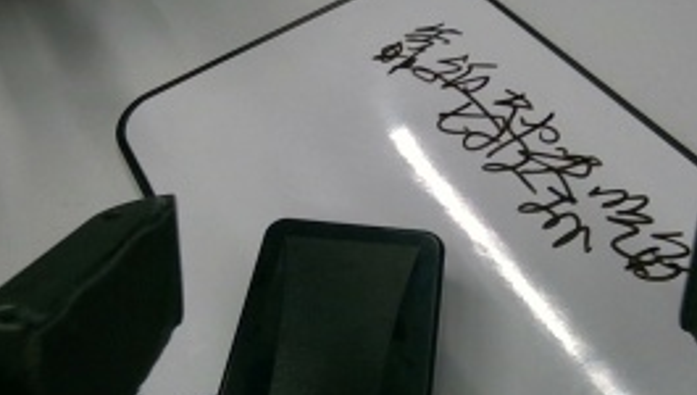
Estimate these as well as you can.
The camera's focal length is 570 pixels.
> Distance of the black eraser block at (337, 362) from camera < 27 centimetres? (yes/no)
Yes.
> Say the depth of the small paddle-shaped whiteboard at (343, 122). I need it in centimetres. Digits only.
21.2
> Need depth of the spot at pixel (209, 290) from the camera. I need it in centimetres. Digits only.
18.2
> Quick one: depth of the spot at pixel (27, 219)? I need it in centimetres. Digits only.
20.8
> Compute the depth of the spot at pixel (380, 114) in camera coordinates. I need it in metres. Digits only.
0.212
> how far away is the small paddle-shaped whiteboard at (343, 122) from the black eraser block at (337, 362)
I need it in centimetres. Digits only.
10.1
